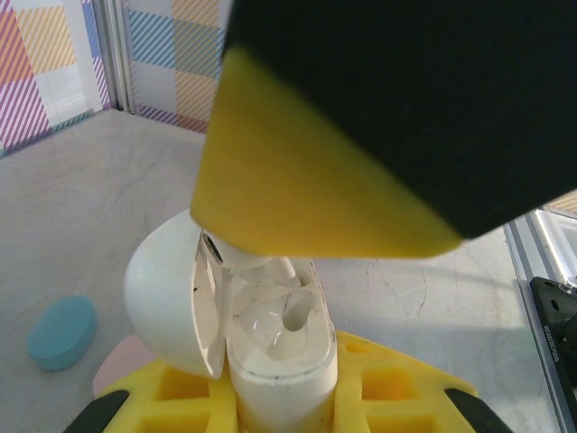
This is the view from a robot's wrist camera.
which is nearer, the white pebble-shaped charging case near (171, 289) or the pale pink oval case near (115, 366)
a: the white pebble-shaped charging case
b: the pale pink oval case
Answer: a
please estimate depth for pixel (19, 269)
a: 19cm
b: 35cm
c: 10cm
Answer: b
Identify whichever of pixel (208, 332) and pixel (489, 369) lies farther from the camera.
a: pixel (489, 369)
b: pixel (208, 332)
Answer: a
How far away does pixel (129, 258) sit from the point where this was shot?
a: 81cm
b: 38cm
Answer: b
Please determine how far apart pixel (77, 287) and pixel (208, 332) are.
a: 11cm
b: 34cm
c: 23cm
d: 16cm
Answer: b
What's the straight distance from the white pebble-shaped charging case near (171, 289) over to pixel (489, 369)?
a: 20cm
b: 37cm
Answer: b
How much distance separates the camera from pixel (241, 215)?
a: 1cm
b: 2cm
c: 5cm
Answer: c
